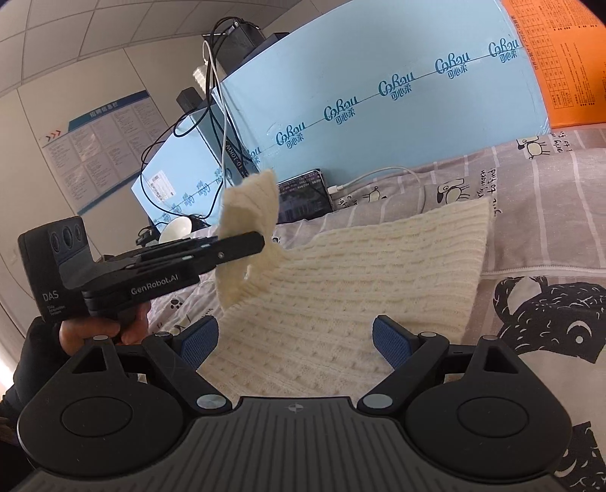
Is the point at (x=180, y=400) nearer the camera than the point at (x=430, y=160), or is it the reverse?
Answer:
the point at (x=180, y=400)
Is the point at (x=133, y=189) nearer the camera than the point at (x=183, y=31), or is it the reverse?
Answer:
the point at (x=133, y=189)
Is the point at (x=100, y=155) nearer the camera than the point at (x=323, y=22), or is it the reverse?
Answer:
the point at (x=323, y=22)
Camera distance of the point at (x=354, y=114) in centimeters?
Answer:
34.6 cm
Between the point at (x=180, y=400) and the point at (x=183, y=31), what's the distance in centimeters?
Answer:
360.8 cm
